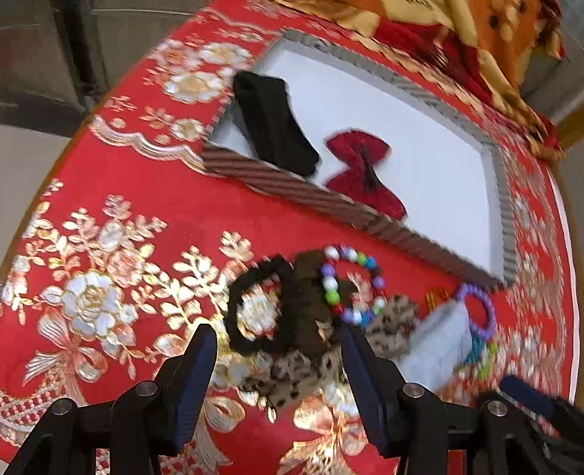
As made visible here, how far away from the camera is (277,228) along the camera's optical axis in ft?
0.79

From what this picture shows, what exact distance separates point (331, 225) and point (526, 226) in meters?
0.34

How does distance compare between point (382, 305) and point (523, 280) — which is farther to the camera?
point (523, 280)

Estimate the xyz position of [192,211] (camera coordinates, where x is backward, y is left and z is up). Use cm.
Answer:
(-22.7, 7.9, 2.1)

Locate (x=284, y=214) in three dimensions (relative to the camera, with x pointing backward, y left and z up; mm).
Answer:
(-247, 6, 19)

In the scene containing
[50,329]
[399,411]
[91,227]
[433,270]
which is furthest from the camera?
[433,270]

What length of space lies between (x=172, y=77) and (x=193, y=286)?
22.9 cm

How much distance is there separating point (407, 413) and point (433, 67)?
0.57 meters

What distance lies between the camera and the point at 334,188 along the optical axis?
25.6cm

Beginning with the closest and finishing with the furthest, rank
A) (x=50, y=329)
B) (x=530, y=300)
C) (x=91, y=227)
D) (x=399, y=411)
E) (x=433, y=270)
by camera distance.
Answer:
1. (x=399, y=411)
2. (x=50, y=329)
3. (x=91, y=227)
4. (x=433, y=270)
5. (x=530, y=300)

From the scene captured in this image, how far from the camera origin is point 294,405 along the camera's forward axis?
19.1 cm

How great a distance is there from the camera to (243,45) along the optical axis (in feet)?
1.08

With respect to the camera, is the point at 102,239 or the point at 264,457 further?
the point at 102,239

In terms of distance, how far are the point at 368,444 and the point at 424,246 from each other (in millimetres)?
173

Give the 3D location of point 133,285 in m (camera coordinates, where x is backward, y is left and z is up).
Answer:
(-0.194, 0.115, -0.033)

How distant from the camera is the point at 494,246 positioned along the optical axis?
299 millimetres

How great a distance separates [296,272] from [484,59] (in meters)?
0.59

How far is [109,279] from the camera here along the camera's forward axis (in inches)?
7.46

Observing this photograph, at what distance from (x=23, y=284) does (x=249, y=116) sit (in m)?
0.23

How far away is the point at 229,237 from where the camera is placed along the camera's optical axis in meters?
0.23

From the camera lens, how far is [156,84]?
10.35 inches

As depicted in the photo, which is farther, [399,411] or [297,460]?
[297,460]

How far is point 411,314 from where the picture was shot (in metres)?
0.21
